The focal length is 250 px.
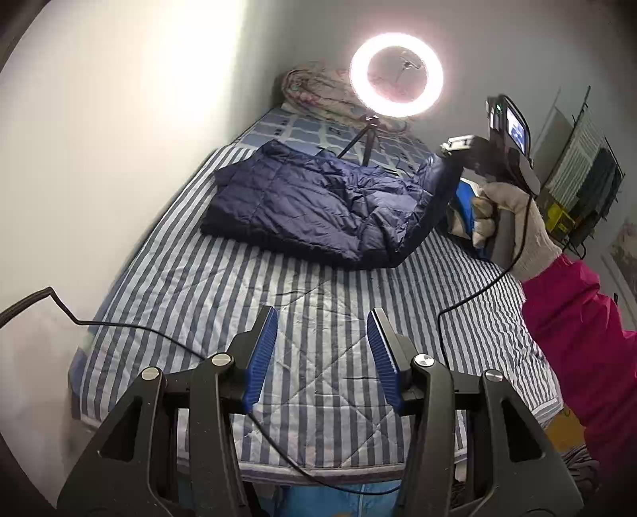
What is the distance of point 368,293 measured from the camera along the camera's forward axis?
0.391m

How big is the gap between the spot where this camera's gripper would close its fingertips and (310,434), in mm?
191

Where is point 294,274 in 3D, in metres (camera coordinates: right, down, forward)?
(-0.040, 0.033, 0.376)

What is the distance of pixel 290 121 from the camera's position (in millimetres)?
1028

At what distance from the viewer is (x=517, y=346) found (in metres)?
0.388

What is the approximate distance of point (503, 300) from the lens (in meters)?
0.486

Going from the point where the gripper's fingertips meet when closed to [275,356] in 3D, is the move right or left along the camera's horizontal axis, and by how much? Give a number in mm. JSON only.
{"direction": "left", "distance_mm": 55}

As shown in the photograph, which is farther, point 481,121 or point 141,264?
point 481,121

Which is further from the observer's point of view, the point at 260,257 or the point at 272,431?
the point at 260,257

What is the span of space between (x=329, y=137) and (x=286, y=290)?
0.845 metres

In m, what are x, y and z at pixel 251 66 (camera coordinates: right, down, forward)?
(-0.229, -0.619, 0.625)

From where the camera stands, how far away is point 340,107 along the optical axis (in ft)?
3.758

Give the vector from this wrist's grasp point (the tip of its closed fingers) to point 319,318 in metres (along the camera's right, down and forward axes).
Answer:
(-0.001, 0.057, 0.204)

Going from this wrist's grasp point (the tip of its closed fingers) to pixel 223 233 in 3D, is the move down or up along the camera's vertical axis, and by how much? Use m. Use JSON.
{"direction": "up", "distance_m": 0.066}

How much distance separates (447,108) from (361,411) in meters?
2.051

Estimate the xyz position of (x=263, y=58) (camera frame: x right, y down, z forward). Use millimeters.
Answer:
(-212, -726, 693)

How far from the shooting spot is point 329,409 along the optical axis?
0.247 metres

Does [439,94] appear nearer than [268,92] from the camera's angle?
Yes

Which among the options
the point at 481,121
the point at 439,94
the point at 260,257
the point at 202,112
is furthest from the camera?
the point at 481,121

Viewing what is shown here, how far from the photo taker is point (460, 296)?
17.80 inches

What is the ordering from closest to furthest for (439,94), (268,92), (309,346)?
(309,346)
(439,94)
(268,92)

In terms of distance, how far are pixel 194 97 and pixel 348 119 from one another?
0.990m

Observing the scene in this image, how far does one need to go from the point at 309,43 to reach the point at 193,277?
151.4cm

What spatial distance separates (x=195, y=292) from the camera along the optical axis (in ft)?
1.000

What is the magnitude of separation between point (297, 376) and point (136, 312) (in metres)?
0.230

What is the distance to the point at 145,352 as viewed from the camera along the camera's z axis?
0.749ft

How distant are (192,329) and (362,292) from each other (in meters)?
0.260
